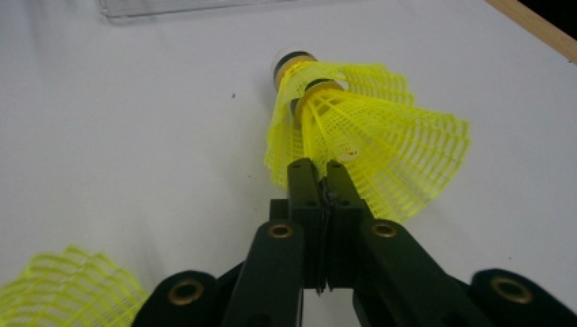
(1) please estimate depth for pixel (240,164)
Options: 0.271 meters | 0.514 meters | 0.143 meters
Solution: 0.143 meters
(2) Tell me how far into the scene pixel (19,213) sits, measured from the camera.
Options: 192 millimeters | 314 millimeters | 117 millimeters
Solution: 117 millimeters
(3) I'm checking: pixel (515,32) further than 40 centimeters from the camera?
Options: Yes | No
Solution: No
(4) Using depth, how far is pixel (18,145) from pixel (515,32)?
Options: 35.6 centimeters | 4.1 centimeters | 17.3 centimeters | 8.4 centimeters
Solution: 35.6 centimeters
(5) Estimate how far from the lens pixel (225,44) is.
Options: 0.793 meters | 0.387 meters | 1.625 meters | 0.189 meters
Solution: 0.189 meters
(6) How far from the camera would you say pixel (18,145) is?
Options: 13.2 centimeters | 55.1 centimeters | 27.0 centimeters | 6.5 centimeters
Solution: 13.2 centimeters
